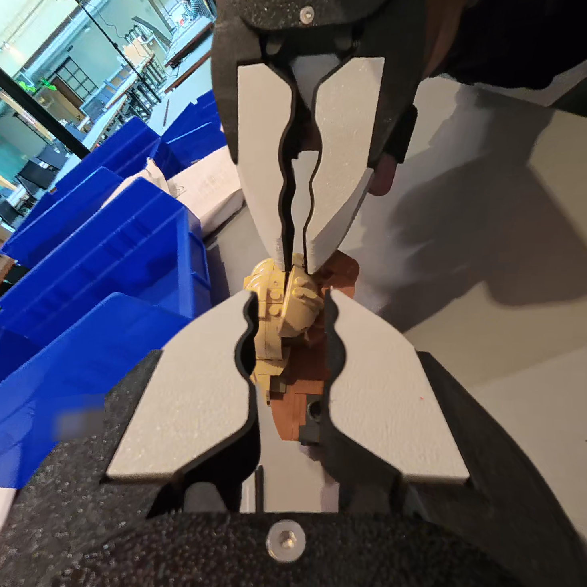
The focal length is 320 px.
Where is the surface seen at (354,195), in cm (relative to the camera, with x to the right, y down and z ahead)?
(2.6, -4.2, 14.8)

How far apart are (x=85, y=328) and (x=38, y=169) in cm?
517.4

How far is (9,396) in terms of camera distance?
22.2 centimetres

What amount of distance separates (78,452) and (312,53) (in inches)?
7.02

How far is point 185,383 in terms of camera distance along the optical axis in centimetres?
8.0

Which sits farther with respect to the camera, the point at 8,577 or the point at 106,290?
the point at 106,290

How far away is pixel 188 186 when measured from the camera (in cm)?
45.0

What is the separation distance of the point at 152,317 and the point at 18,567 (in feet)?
0.599

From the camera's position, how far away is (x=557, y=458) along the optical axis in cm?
12.5

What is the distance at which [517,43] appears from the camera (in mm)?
257

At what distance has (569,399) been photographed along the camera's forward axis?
13.4cm

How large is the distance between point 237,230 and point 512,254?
0.283 meters

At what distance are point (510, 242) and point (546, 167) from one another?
0.063 metres

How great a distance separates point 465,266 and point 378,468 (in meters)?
0.172

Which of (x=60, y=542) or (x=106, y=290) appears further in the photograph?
(x=106, y=290)

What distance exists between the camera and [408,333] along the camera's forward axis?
0.192m

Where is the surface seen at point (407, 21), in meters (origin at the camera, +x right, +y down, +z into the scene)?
(0.043, -0.103, 0.134)

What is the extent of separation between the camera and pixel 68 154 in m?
4.649

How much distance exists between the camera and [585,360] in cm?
14.0

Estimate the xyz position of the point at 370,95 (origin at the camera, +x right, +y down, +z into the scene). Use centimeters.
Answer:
(3.1, -8.0, 14.0)
